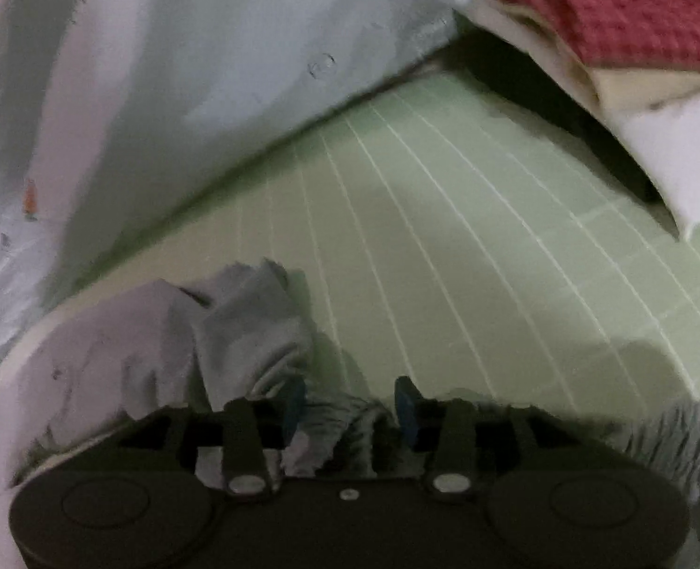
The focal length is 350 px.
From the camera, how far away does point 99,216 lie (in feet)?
1.181

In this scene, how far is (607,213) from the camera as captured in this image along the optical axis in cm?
20.4

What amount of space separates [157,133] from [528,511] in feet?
1.334

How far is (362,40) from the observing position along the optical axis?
0.294 metres

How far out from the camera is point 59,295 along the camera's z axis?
42.1 centimetres

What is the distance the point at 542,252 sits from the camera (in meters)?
0.209

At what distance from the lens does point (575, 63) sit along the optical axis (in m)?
0.143

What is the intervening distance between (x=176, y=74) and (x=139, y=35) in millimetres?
60

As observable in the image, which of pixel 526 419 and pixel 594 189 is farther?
pixel 594 189

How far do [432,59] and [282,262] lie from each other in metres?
0.336

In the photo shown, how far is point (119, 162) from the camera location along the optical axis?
31.7 cm

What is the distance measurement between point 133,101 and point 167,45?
0.229 ft

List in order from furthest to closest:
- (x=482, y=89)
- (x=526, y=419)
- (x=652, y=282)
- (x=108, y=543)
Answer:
(x=482, y=89), (x=652, y=282), (x=526, y=419), (x=108, y=543)

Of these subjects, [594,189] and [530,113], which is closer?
[594,189]

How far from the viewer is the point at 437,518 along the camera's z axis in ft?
0.142

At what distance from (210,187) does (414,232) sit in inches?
10.62

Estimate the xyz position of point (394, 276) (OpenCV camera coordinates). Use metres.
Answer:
(0.031, -0.006, 0.242)

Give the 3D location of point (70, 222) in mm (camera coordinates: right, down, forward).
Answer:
(-378, -88, 352)

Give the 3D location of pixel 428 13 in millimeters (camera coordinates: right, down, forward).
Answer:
(86, -306, 296)

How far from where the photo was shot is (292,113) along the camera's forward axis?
0.339 meters

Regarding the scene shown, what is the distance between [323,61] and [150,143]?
0.203 meters

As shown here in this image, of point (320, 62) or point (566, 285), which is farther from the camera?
point (320, 62)

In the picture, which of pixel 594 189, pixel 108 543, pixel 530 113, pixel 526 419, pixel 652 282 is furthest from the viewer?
pixel 530 113
